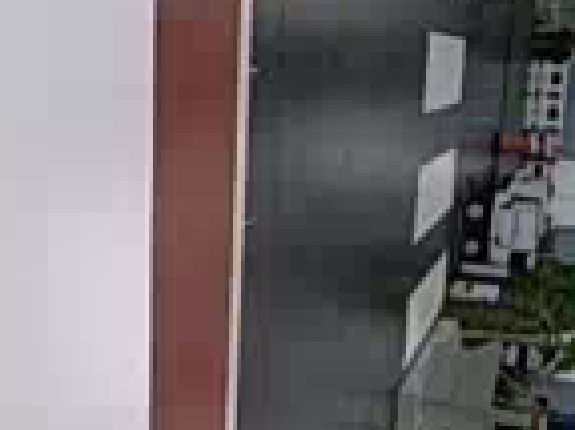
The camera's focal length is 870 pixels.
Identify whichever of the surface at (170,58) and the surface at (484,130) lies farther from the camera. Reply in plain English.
The surface at (484,130) is the more distant one.
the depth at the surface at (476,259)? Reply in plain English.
9.55 meters, roughly.
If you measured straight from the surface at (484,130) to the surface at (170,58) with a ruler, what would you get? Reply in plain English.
8.05 meters
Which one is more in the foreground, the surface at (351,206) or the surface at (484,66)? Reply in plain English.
That would be the surface at (351,206).
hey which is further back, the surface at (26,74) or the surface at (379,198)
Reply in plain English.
The surface at (379,198) is more distant.
